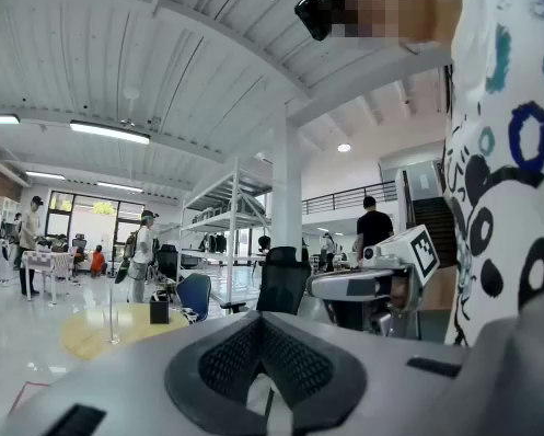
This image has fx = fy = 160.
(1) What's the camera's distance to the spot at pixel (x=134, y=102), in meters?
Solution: The depth is 1.616 meters.
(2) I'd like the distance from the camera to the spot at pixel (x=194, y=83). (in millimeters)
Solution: 1598 millimeters or so.
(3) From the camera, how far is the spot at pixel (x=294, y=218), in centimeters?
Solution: Around 176.6 centimeters.
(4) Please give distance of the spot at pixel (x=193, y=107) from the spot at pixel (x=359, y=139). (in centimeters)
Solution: Estimated: 772.4 centimeters.
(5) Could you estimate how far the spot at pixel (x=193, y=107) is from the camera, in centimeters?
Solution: Around 197.5 centimeters.
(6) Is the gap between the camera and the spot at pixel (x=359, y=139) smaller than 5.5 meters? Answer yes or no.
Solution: no
